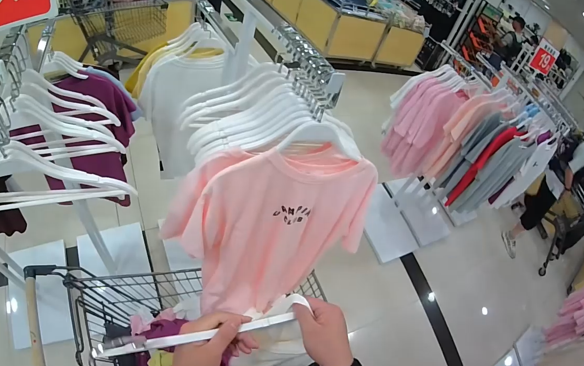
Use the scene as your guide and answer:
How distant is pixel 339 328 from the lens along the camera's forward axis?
43.4 cm

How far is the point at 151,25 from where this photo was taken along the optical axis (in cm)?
211.6

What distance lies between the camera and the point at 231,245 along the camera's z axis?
0.731 metres

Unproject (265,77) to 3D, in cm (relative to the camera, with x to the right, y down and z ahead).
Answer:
(-4.9, -21.8, 64.0)

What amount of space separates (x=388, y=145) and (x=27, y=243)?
2.235m

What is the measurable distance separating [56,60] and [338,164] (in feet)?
2.859

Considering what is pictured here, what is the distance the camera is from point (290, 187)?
26.20 inches

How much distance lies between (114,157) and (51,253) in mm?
835

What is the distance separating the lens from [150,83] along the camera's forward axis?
1041 mm

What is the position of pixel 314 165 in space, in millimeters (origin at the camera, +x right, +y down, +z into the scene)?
(45, -35, 650)

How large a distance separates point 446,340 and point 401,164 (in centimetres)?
123.4

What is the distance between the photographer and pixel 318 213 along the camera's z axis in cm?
76.0

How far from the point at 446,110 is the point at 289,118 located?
128.8cm

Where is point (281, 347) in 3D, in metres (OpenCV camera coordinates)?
(-0.011, 0.280, 0.502)

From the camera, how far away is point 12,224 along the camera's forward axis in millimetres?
949

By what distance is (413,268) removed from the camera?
2197mm

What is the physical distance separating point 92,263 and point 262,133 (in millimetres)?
1401

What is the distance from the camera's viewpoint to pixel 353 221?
2.737 feet
